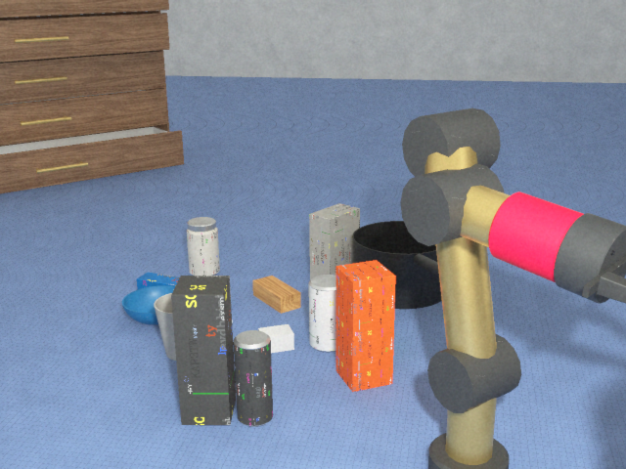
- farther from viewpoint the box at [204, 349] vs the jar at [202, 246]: the jar
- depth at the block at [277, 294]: 5 ft
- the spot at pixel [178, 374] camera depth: 4 ft
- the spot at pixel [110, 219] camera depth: 7 ft
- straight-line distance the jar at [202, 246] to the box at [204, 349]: 2 ft
